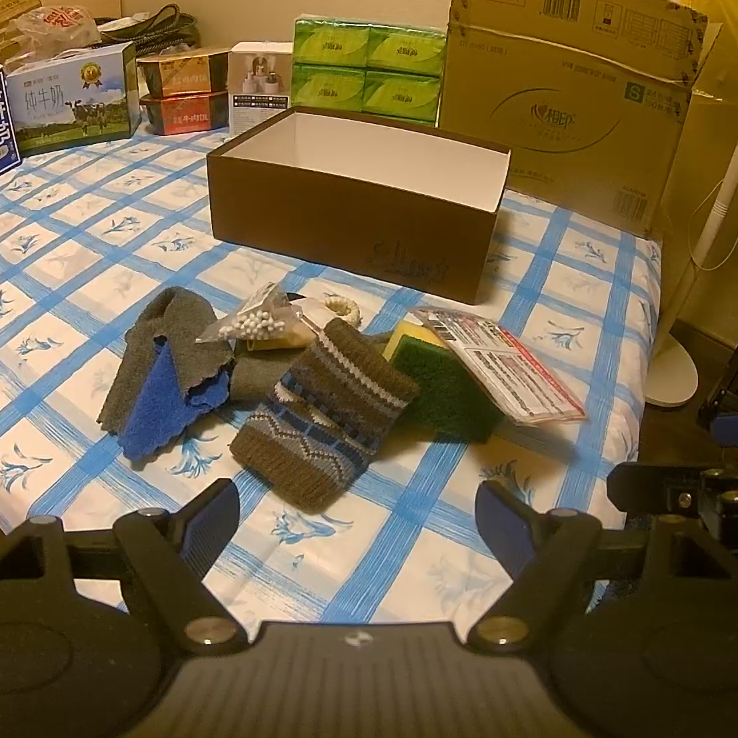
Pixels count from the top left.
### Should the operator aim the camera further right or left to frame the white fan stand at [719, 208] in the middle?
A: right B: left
A

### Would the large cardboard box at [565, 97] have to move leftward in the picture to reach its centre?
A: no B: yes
B

